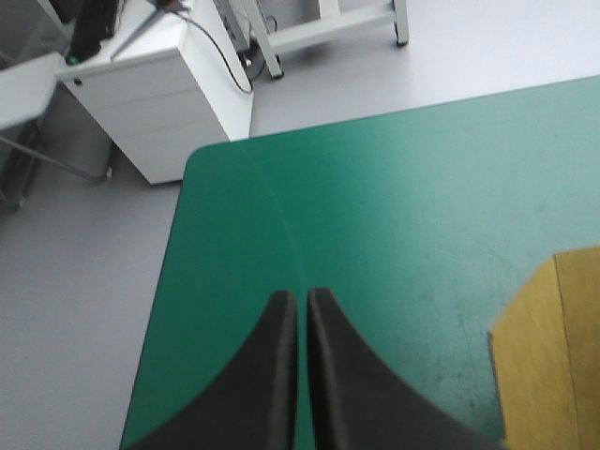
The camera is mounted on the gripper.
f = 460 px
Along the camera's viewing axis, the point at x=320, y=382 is 83 millimeters out.
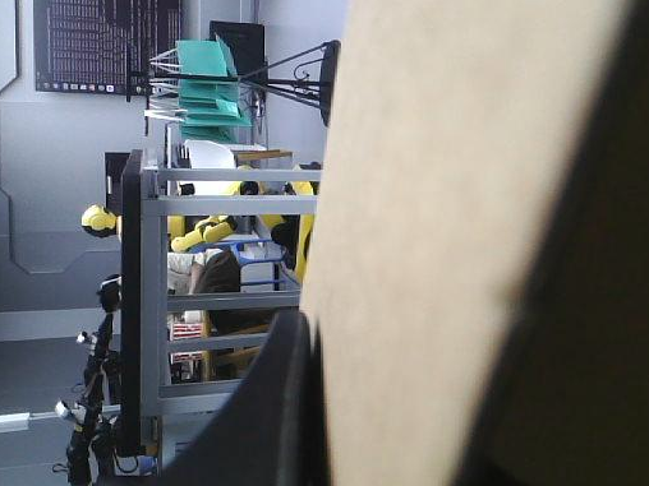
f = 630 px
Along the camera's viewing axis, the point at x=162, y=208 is 1776 millimeters out.
